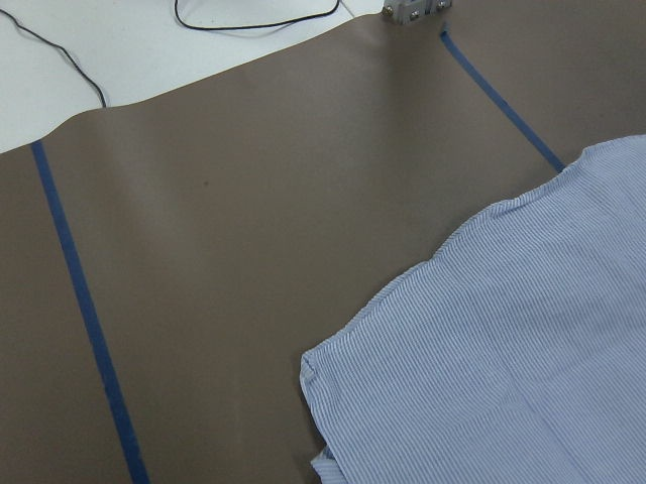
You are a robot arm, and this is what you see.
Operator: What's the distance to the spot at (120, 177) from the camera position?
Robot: Approximately 15.8 in
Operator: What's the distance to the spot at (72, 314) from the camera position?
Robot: Approximately 13.7 in
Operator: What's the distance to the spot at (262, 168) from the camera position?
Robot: Approximately 16.1 in
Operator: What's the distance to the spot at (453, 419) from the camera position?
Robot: Approximately 12.3 in
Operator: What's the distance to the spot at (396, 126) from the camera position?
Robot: Approximately 17.0 in
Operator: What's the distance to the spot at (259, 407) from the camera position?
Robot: Approximately 12.5 in
